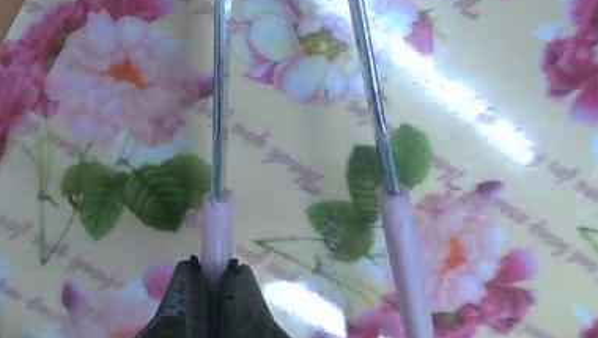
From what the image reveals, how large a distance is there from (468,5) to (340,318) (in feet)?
0.27

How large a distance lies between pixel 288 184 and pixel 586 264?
3.26 inches

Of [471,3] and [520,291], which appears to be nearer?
[471,3]

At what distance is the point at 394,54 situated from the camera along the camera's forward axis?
0.16 meters

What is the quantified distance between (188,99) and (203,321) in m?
0.06

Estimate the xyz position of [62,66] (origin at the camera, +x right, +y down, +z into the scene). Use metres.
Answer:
(-0.053, -0.023, 0.148)

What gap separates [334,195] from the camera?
167 mm

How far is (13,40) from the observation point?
13.2 centimetres

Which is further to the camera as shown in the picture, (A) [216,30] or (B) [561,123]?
(B) [561,123]

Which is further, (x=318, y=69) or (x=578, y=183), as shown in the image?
(x=578, y=183)

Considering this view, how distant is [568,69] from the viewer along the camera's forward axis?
17.2cm

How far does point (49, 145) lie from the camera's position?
152 millimetres

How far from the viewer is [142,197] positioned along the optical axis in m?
0.16

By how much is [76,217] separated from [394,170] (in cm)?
7.7

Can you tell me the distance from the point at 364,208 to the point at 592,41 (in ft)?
0.22

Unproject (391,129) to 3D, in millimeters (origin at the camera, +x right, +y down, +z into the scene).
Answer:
(21, -9, 166)

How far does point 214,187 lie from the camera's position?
0.507 feet

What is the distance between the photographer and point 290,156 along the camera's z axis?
163 millimetres

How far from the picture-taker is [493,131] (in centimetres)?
17.1

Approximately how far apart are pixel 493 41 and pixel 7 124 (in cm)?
11.3

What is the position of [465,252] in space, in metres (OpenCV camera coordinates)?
(0.041, 0.021, 0.178)
